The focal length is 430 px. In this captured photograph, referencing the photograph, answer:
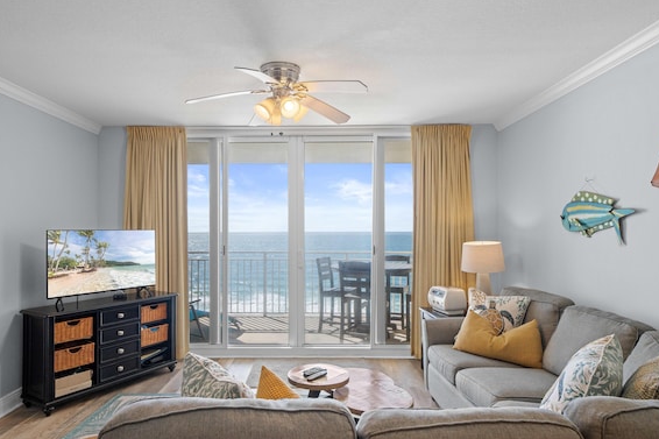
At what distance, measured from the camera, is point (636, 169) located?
2.72 meters

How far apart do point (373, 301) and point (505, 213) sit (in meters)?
1.69

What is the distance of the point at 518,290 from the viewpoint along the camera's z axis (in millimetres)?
3702

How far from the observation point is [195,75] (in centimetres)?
312

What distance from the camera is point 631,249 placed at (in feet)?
9.07

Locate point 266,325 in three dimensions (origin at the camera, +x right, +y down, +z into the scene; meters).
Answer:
(-0.74, 1.24, 5.04)

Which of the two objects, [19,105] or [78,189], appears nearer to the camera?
[19,105]

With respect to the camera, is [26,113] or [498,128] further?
[498,128]

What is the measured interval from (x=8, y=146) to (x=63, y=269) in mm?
1057

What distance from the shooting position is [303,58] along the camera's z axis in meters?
2.82

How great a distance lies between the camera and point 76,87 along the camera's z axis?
338cm

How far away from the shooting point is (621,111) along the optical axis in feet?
9.34

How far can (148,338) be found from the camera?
160 inches

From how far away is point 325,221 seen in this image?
4.91 meters

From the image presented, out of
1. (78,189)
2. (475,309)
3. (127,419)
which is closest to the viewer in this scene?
(127,419)

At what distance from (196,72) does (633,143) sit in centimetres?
290

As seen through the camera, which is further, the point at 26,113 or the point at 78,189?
the point at 78,189

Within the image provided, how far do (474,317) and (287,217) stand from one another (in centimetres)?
233

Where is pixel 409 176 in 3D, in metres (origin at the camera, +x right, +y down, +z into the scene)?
(0.89, -0.48, 4.89)

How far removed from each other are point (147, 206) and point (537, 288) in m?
3.95

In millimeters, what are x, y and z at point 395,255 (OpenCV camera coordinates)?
(734, 405, 4882)

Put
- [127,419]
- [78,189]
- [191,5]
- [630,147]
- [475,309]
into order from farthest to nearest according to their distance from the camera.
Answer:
[78,189]
[475,309]
[630,147]
[191,5]
[127,419]

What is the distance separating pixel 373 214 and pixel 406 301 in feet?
3.41
